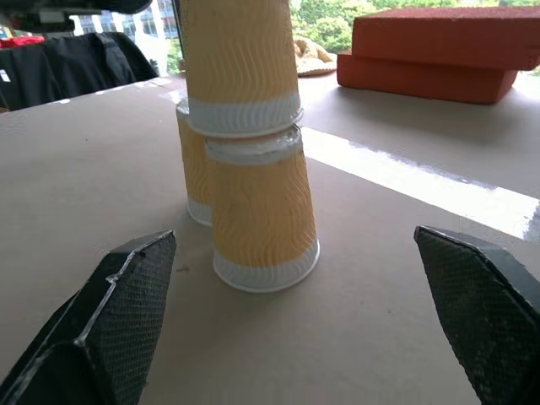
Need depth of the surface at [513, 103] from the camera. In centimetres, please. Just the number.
41.5
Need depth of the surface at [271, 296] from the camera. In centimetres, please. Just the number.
19.3
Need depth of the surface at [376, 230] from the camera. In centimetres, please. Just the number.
23.3
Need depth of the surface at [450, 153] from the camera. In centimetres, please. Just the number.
31.9
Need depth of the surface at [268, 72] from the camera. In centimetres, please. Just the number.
15.3
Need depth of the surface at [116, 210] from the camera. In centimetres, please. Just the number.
29.4
